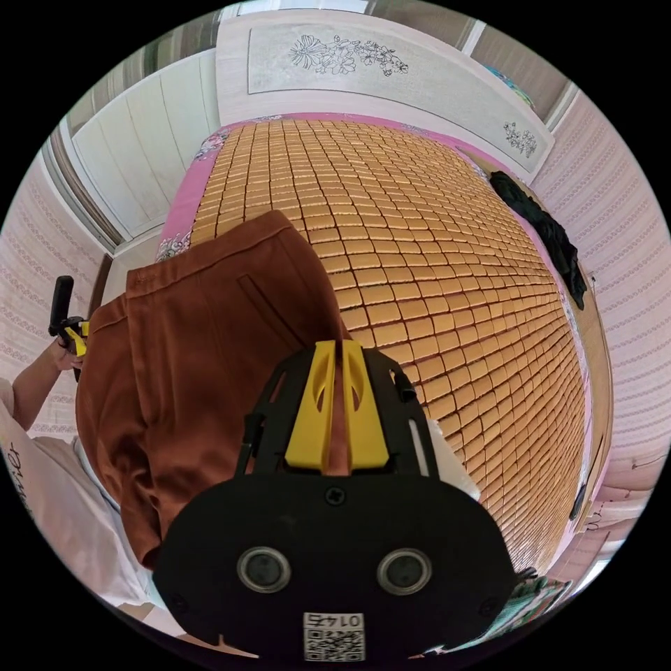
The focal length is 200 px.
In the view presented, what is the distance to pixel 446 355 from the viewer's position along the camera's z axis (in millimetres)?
215

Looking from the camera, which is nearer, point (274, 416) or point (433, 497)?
point (433, 497)

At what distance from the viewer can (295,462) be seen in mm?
58

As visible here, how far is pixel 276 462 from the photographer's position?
2.23 inches

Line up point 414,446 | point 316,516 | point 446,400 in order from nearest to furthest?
1. point 316,516
2. point 414,446
3. point 446,400

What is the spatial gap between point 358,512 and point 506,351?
329 mm

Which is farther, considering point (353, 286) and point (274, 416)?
point (353, 286)

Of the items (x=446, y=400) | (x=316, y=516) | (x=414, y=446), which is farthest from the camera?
(x=446, y=400)

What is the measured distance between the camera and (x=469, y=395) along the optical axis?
0.680 feet

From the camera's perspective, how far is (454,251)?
264 millimetres

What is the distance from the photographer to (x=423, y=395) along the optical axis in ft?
0.646

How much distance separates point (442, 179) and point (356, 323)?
46.4 cm

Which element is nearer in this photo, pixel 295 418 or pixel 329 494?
pixel 329 494

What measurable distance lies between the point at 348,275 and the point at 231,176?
302mm

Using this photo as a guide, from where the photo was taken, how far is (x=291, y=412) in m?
0.074

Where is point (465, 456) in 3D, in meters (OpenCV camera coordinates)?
(0.166, 0.143, 0.188)

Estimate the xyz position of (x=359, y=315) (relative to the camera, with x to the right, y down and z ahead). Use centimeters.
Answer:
(2.9, -2.8, 20.8)

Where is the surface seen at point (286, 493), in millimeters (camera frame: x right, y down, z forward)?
(-13, 42, 44)

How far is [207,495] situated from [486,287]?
383 mm

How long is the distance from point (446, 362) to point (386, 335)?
0.084 meters

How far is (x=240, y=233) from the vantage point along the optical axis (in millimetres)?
202

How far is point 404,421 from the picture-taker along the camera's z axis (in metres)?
0.070

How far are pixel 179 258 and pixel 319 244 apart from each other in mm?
178
